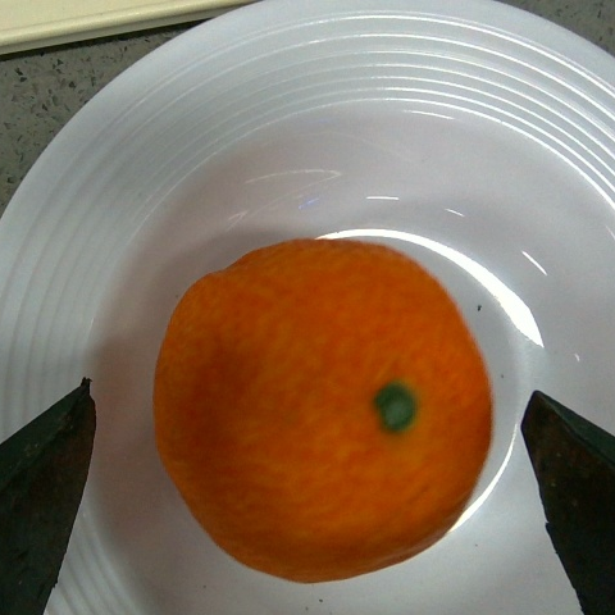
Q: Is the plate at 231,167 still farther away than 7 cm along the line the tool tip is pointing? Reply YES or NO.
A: NO
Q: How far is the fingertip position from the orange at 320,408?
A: 1.9 cm
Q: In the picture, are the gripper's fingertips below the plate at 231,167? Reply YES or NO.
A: YES
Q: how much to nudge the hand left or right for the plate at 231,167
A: 1.7 cm to the left
